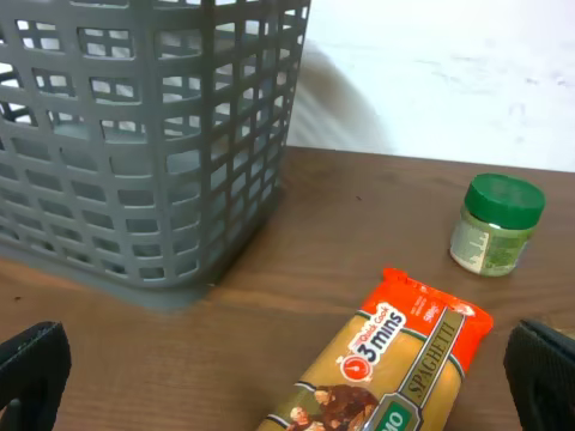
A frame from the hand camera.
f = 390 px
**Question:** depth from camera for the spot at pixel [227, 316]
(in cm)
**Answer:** 32.1 centimetres.

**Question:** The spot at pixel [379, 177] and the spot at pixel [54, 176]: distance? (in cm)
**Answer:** 40.1 centimetres.

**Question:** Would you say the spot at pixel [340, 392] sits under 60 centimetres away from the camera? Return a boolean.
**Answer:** True

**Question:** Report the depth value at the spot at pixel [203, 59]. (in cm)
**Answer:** 21.8 centimetres.

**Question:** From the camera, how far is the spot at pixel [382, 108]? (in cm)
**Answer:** 57.5 centimetres.

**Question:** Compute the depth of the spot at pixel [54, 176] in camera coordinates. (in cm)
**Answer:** 26.7 centimetres.

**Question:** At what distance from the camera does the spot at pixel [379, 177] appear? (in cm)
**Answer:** 54.5 centimetres.

